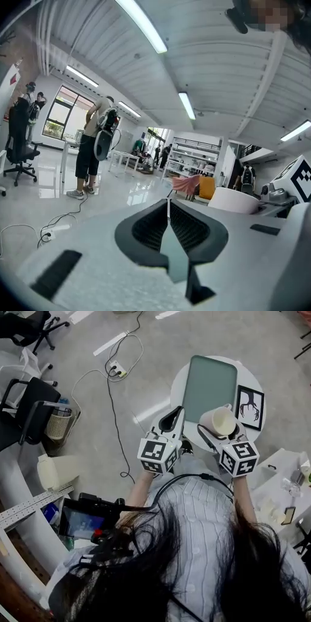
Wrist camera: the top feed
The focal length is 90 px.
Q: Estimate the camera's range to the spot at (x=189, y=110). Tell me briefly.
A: I'd say 2.35 m.
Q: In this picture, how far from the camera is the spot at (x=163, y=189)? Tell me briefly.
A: It's roughly 2.88 m from the lens.
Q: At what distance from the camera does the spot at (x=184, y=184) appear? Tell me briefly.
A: Looks like 2.24 m.
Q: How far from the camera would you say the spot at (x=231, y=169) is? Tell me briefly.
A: Estimated at 4.34 m.
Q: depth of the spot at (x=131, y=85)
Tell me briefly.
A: The depth is 2.52 m.
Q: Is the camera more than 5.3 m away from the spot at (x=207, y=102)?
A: no
